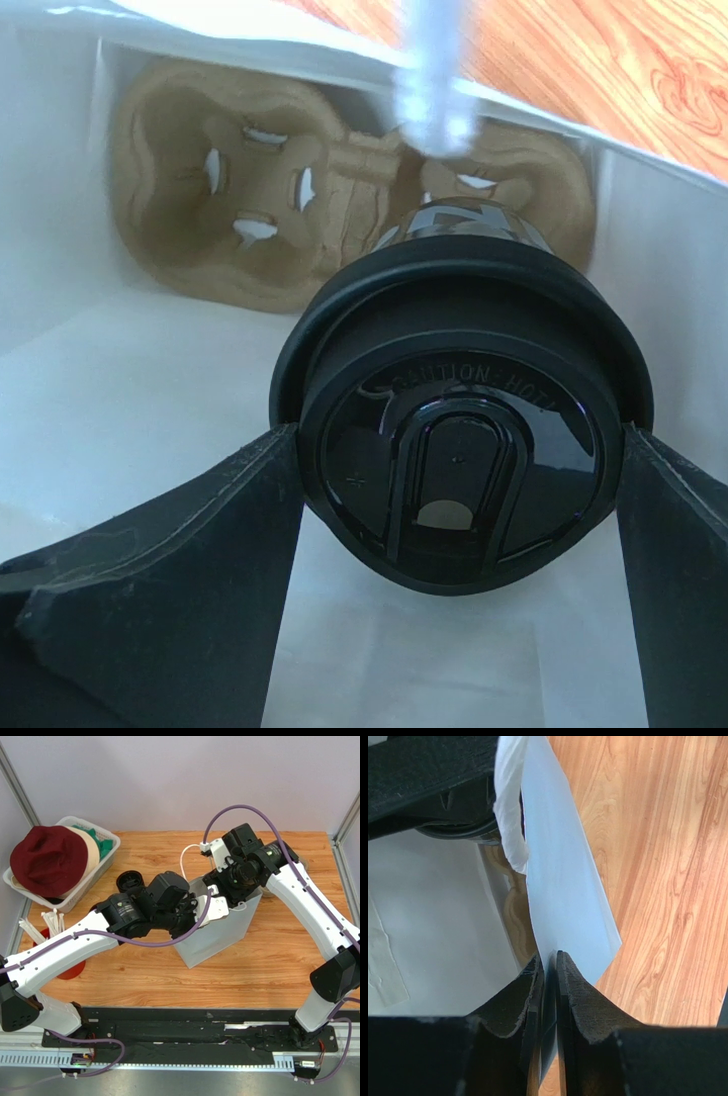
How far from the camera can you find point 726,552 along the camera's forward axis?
0.072m

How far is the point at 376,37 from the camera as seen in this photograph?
12.21 inches

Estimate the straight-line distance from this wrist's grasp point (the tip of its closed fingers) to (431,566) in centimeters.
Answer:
2.9

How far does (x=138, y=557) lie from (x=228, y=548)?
0.069ft

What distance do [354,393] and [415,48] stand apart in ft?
0.775

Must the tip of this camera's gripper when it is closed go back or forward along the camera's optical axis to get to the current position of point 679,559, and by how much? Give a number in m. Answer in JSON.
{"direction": "back", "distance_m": 0.061}

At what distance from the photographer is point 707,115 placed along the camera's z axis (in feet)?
0.991

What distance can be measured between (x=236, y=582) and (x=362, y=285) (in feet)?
0.197

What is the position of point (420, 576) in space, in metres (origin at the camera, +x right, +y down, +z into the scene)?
(0.013, 0.047, 0.144)

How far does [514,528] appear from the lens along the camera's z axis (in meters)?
0.144

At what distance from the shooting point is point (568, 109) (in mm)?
310

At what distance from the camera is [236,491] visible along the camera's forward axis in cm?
10.4

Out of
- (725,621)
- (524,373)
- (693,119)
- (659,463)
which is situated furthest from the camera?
(693,119)

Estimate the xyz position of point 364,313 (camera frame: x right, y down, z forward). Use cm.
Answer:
(0.0, -1.0, 13.6)

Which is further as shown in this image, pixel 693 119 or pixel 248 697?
pixel 693 119

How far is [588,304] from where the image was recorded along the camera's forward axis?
0.424 feet

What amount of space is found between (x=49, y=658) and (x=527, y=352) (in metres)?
0.091

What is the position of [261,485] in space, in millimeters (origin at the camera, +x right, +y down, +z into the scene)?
(-17, 21, 113)

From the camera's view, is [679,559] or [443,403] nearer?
[679,559]

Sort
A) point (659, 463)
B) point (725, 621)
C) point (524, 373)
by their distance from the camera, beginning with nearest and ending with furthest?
point (725, 621) → point (659, 463) → point (524, 373)

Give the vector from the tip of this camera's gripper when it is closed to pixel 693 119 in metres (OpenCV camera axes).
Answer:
(0.143, -0.139, 0.156)

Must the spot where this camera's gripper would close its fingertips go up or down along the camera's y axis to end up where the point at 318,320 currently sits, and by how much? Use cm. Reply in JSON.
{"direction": "up", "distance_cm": 2.5}

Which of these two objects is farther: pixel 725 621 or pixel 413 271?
pixel 413 271

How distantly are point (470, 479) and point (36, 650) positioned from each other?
0.097 metres

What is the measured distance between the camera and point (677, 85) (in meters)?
0.299

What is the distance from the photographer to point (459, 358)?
13.0 cm
